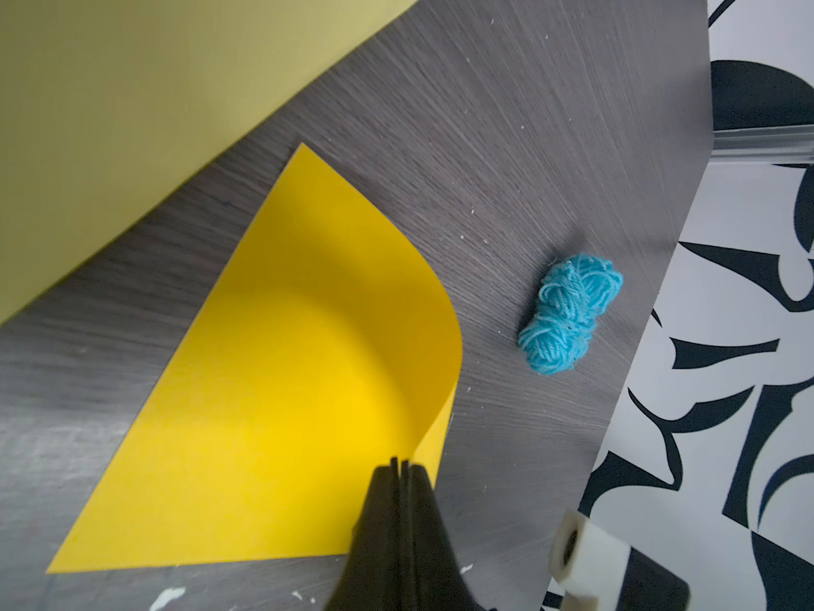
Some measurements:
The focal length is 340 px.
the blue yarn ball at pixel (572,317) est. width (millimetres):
48
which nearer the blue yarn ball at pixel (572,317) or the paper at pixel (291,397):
paper
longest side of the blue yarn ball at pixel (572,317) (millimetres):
91
